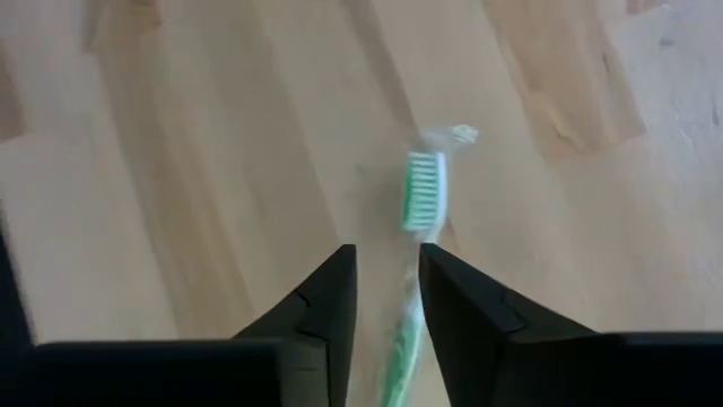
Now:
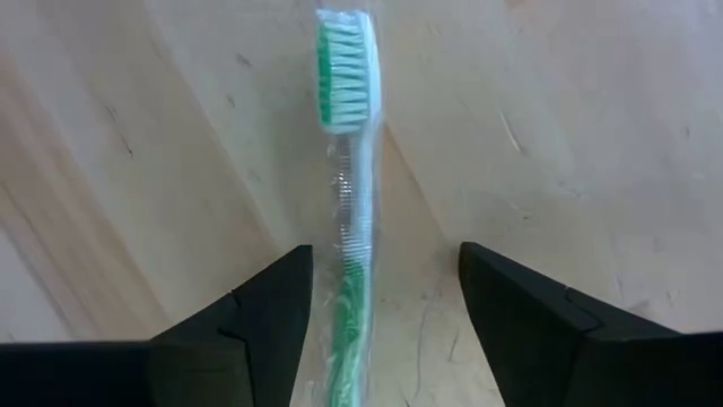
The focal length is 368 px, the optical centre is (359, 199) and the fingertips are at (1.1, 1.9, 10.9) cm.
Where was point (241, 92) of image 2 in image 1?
[353, 189]
